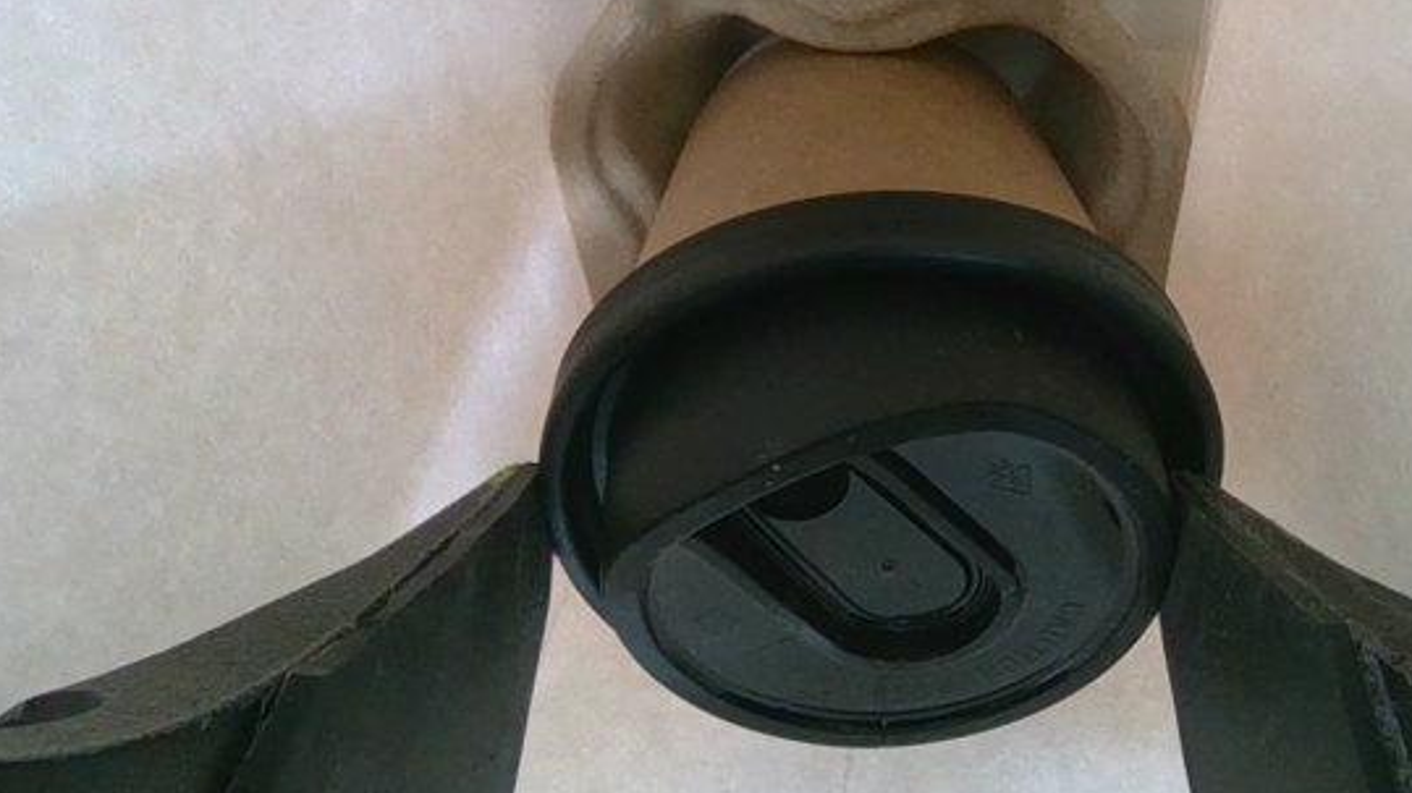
Could a parallel gripper set to 2 inches close around the black lid?

no

